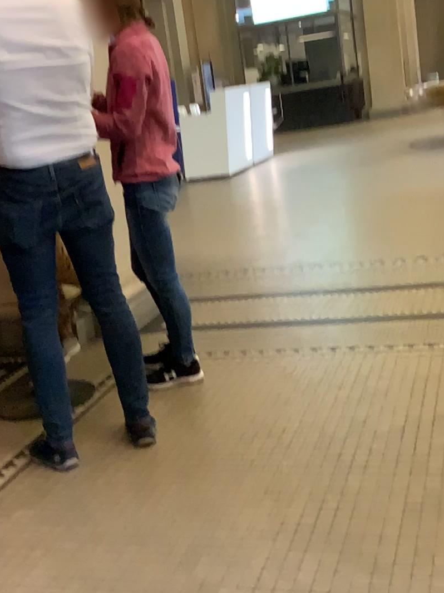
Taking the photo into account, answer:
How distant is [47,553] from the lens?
239cm

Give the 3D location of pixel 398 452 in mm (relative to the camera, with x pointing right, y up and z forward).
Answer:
(532, -472, 2714)

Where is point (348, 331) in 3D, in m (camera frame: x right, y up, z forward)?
(0.56, -0.16, 3.99)

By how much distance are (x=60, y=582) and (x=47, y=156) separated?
1.29 meters

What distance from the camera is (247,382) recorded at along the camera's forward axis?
353cm

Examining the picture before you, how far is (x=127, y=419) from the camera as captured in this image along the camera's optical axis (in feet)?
9.96

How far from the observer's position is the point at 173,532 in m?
2.42

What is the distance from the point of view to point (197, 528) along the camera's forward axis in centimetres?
243

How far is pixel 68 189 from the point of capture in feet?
9.31

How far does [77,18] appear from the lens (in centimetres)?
280

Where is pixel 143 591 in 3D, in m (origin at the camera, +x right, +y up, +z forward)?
(-0.19, -0.71, 2.15)

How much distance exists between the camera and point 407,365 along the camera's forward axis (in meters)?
3.47

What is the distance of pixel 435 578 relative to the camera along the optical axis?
2.04m
